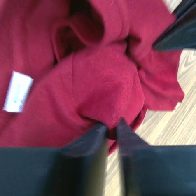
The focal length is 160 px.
How far does the white label near column 17, row 91 extend at its longest? Answer in centimetres.

3.0 cm

Measure how far the dark red t-shirt near column 101, row 82 and the white label near column 17, row 91 are from each other. Answer in centimetres.

6.3 cm

